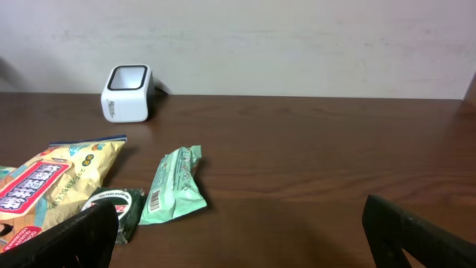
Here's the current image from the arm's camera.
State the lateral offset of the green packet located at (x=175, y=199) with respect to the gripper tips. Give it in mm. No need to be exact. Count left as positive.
+70

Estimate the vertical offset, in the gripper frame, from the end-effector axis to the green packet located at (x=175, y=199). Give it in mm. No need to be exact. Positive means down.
+115

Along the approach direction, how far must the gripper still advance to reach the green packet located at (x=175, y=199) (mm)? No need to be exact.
149

